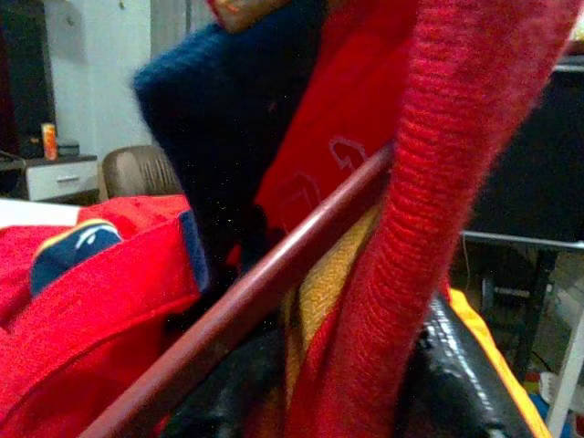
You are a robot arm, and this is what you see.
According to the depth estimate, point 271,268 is seven centimetres from the camera.
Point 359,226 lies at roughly seven centimetres from the camera.
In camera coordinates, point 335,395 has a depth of seven centimetres.
